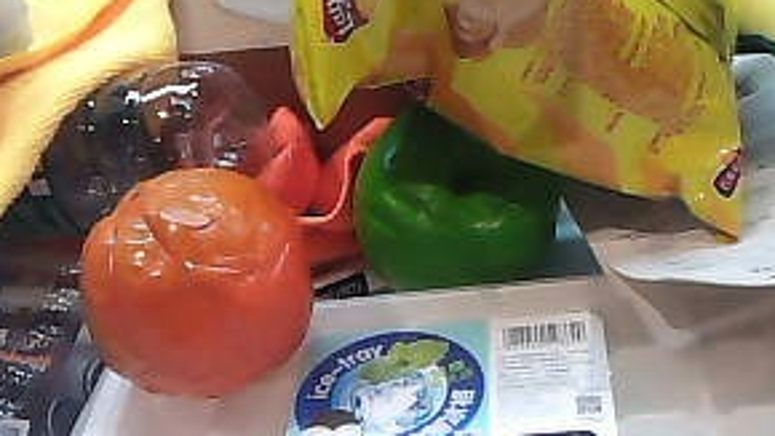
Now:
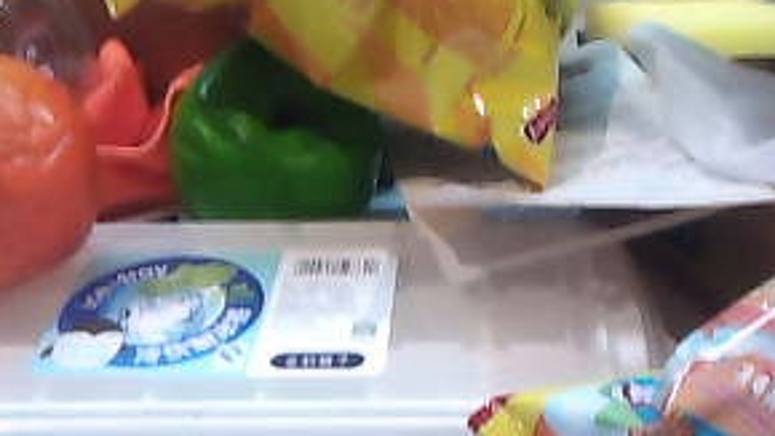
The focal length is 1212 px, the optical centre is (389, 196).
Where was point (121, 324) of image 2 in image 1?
[356, 416]
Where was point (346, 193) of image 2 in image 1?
[534, 249]
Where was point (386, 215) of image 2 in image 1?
[577, 268]
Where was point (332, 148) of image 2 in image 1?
[520, 210]
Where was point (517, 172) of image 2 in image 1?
[708, 223]
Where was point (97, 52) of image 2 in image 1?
[268, 121]
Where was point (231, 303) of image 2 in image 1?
[453, 383]
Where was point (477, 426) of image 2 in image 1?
out of view
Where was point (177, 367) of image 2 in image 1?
out of view
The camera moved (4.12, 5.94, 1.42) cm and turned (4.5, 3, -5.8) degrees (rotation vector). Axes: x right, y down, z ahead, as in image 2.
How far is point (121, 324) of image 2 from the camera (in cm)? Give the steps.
Same point in image 1: (356, 416)
Lens distortion: small
Without the rotation = (356, 416) rotated by (-4.5, -3, 5.8) degrees = (264, 509)
Parallax in y = 509 - 324 = 185 px
Pixels from centre = 509 - 196 = 313 px
Depth = (focal length * move down - pixels from centre * move ahead) / parallax = (1212 * 5.94 - 313 * 1.42) / 185 = (7199.28 - 444.46) / 185 = 6754.82 / 185 = 36.5 cm
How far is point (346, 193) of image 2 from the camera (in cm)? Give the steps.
Same point in image 1: (534, 249)
Lens distortion: small
Without the rotation = (534, 249) rotated by (-4.5, -3, 5.8) degrees = (460, 356)
Parallax in y = 356 - 193 = 163 px
Pixels from centre = 356 - 196 = 160 px
Depth = (focal length * move down - pixels from centre * move ahead) / parallax = (1212 * 5.94 - 160 * 1.42) / 163 = (7199.28 - 227.2) / 163 = 6972.08 / 163 = 42.8 cm
